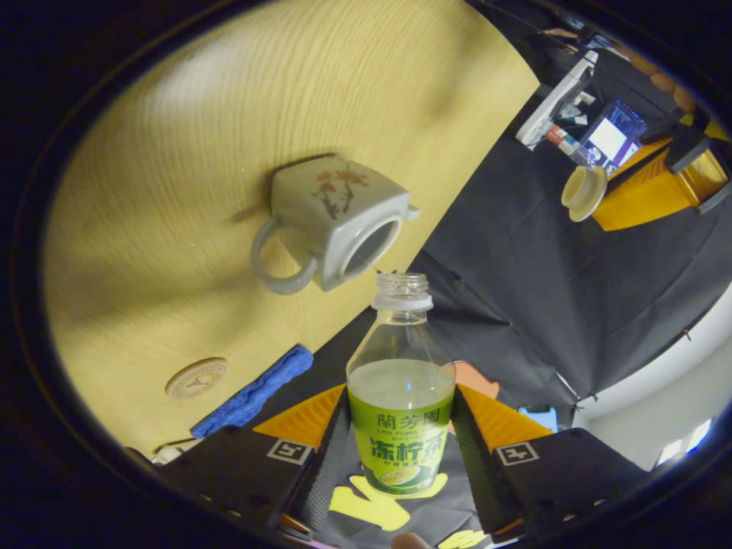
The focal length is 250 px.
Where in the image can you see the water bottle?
(400, 404)

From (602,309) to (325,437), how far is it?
1.411 metres

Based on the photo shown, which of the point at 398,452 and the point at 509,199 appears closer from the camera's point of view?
the point at 398,452

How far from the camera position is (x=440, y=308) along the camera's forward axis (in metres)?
0.857

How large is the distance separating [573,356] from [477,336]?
1.769 feet

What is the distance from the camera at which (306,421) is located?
0.090 meters

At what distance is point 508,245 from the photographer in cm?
85.6

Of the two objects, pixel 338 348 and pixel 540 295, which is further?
pixel 540 295

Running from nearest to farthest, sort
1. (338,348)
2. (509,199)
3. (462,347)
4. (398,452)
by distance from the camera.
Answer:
(398,452), (338,348), (462,347), (509,199)

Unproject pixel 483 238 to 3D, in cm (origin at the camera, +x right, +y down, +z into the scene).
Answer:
(45.2, -16.5, 86.4)

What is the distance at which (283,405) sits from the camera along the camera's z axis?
1.682 ft

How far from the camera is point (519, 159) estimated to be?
2.644 feet

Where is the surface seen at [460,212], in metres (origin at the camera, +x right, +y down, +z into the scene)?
(0.368, -0.286, 0.893)

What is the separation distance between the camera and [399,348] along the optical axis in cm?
11.2

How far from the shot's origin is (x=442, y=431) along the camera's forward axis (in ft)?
0.334

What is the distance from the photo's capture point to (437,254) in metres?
0.870

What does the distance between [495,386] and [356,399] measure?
87.9 centimetres

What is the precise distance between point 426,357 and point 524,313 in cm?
92.2
